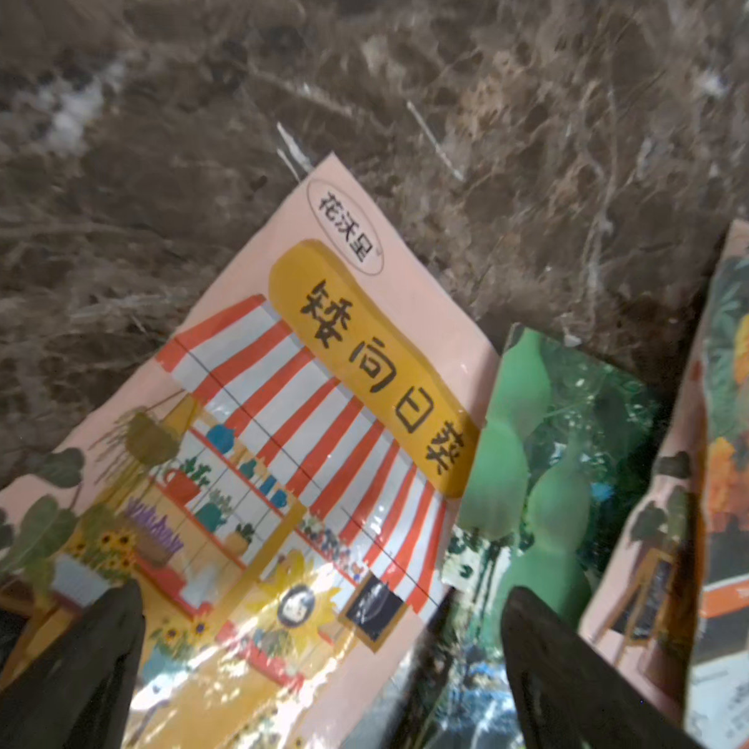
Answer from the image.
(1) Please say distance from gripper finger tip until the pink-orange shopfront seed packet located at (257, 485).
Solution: roughly 1.3 inches
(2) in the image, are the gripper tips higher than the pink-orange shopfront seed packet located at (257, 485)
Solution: no
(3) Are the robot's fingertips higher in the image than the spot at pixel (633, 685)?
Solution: yes
